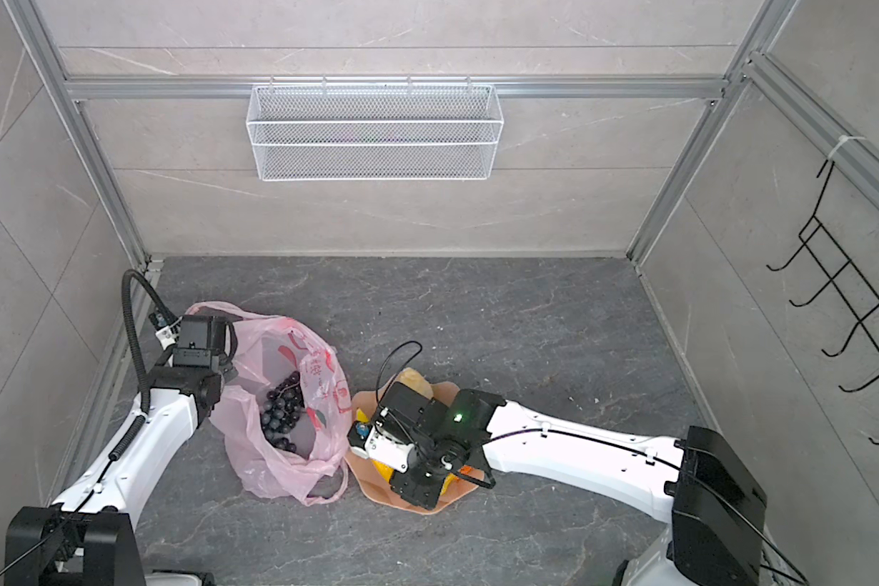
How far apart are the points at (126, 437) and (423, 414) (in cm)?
32.7
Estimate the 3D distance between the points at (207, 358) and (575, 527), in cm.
64.1
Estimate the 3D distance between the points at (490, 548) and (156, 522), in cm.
54.0
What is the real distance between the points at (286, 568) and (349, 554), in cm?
9.9
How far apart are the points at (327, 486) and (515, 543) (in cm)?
31.7
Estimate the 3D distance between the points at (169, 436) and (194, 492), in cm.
37.9
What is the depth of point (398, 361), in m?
1.041
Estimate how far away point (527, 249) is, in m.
1.272
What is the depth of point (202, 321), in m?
0.671
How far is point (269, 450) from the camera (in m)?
0.792
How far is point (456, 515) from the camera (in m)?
0.858
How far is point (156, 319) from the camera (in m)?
0.758
